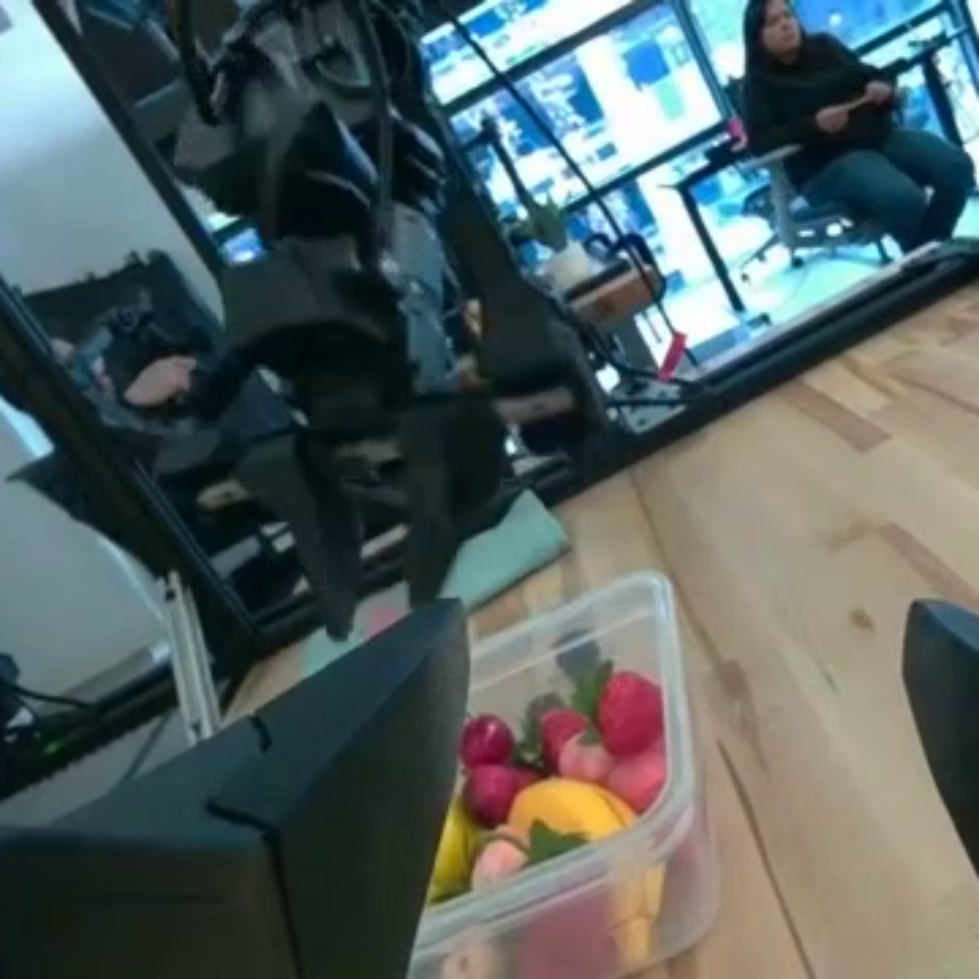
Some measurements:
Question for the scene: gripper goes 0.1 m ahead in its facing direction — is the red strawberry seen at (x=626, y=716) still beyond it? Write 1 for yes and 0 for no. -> 1
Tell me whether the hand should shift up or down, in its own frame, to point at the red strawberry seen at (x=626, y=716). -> down
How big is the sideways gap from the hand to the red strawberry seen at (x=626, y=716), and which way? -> 1.1 cm left
